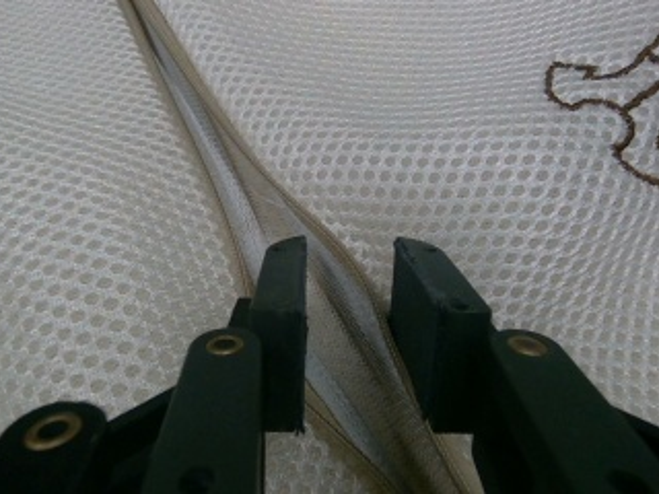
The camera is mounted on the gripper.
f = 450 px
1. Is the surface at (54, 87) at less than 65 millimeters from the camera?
no
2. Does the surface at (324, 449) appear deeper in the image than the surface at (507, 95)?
no
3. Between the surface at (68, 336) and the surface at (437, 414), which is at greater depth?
the surface at (68, 336)
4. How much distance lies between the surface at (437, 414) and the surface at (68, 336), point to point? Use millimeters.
76 millimeters
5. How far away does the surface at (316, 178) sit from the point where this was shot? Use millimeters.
110 millimeters
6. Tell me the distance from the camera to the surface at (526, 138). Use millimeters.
126 millimeters
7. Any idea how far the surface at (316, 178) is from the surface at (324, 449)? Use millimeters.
61 millimeters
